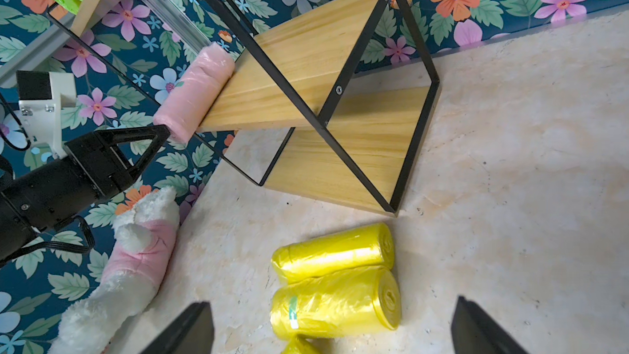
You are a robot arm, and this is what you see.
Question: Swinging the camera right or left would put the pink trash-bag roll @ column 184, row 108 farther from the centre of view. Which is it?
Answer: Right

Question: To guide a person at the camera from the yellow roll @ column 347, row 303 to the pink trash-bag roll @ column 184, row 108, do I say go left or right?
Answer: Left

